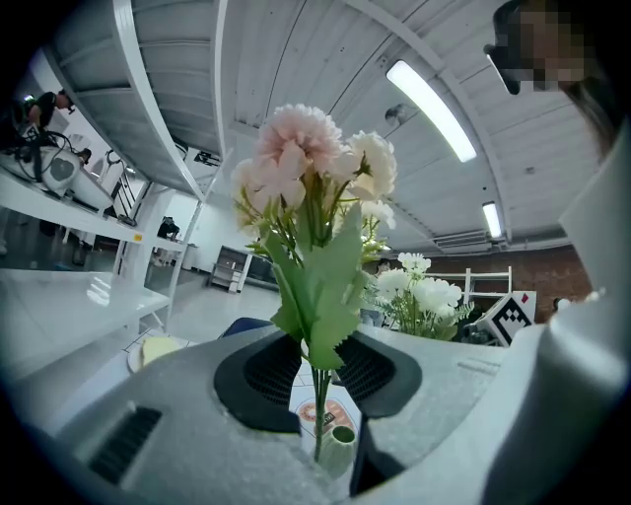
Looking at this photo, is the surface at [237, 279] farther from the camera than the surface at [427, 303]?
Yes

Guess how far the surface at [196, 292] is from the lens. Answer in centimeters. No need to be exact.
281

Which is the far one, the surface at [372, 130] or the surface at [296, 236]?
surface at [372, 130]

